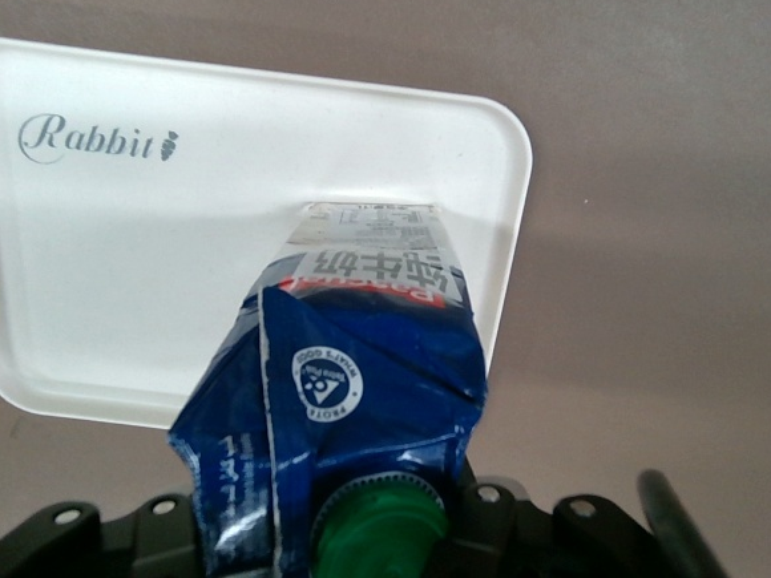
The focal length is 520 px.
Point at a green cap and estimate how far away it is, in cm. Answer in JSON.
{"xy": [375, 532], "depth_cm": 9.4}
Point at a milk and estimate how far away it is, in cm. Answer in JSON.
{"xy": [347, 364], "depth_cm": 11.3}
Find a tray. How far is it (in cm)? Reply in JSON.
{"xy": [116, 273], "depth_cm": 29.9}
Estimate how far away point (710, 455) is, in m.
0.339
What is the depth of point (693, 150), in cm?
27.6
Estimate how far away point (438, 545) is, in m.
0.091
